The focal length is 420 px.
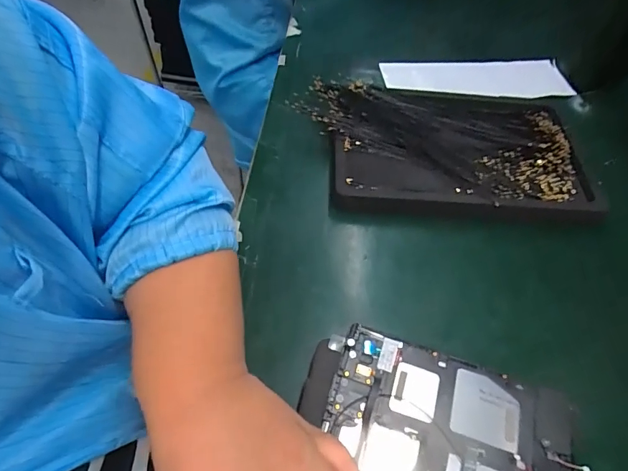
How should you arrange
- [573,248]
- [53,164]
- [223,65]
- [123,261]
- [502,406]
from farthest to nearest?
[223,65], [573,248], [502,406], [123,261], [53,164]

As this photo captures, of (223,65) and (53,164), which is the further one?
(223,65)

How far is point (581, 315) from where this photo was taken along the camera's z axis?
0.342 metres

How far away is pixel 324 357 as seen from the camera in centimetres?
28.9

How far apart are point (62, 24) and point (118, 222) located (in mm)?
103

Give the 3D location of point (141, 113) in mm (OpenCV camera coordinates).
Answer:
(-92, -65, 226)

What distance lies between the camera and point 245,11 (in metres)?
0.744

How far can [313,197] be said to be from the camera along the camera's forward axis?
0.383 m

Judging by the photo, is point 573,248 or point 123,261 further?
point 573,248

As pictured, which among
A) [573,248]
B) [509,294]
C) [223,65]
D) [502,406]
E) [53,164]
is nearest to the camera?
[53,164]

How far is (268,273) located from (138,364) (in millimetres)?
141

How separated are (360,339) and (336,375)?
0.029 meters

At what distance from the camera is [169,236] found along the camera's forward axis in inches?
9.32

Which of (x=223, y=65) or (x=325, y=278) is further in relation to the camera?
(x=223, y=65)

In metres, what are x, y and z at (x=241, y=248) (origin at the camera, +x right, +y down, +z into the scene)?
(-0.061, 0.011, 0.357)

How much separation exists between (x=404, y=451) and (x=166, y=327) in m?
0.158

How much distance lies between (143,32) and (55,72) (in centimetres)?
143.7

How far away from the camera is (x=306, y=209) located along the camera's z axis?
14.83 inches

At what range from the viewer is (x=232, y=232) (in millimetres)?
272

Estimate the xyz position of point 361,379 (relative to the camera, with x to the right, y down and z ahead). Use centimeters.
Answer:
(3.1, 9.4, 27.6)

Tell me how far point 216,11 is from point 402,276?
64.9cm

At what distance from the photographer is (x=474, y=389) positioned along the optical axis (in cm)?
27.6

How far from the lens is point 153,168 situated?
0.789 feet
